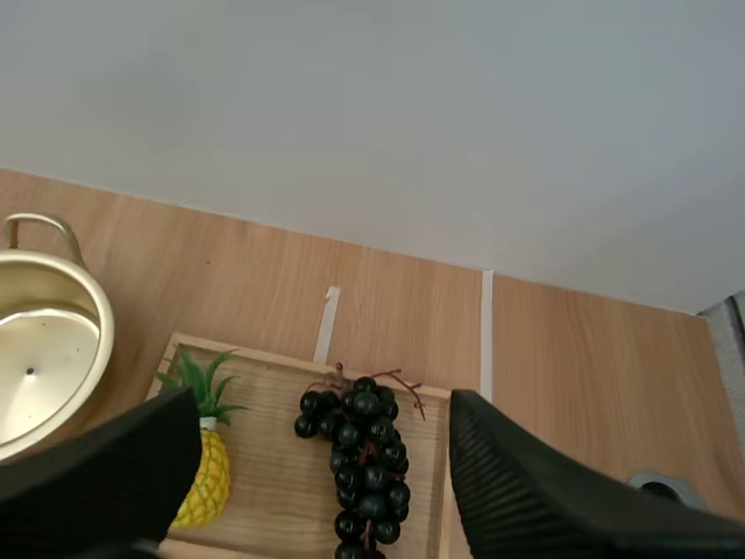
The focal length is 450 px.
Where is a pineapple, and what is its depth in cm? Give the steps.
Position in the image: (203, 506)
Opposite edges: (198, 364), (213, 519)
Span in the image = sqrt((213 - 198)**2 + (519 - 364)**2) = 156 px
Real span ~ 11.3 cm
Distance = focal length * real span / span in the image = 450 * 11.3 / 156 = 32.6 cm
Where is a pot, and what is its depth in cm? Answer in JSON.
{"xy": [55, 309], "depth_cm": 38.6}
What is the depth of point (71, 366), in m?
0.370
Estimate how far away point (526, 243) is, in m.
0.459
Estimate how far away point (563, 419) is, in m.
0.440
